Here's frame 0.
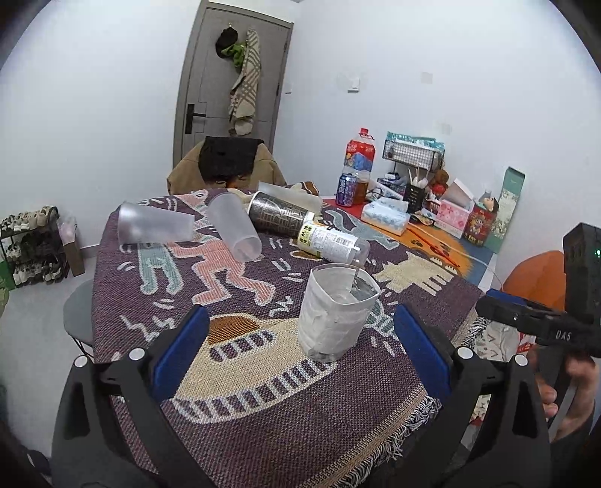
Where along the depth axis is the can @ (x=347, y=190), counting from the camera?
31.1 inches

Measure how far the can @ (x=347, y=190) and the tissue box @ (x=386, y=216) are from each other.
7.7 inches

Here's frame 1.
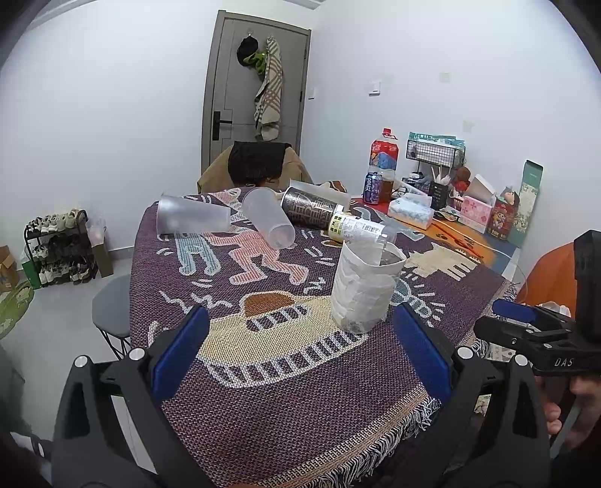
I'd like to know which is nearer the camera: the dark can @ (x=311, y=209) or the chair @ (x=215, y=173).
the dark can

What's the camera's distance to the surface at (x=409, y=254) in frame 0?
20.6 inches

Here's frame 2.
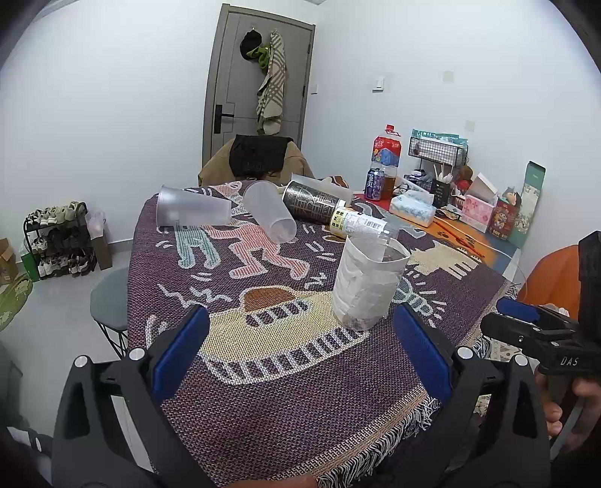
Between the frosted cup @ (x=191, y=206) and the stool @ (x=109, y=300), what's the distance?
24.0 inches

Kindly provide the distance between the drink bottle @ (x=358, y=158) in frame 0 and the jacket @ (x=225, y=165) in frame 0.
25.3 inches

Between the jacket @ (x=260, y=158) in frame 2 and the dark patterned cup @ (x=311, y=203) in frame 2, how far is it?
28.9 inches

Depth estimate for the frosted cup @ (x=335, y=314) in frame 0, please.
7.7 inches

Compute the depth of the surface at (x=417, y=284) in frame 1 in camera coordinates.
14.3 inches

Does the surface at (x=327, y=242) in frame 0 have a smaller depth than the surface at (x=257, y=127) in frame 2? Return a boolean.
true

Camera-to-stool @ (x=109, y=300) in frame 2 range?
24.5 inches

